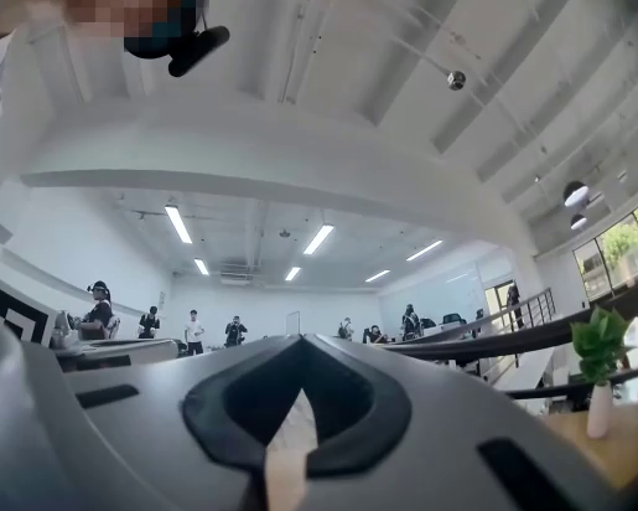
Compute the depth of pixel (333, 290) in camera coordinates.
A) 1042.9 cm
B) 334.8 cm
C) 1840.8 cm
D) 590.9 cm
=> D
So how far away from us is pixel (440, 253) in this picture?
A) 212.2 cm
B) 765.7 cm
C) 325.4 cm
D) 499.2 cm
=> D
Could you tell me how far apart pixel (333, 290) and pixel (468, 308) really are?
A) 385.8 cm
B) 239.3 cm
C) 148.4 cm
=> A
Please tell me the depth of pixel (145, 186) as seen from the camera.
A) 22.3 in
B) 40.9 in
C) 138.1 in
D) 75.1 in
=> B
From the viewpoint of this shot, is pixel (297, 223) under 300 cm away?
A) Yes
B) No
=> B
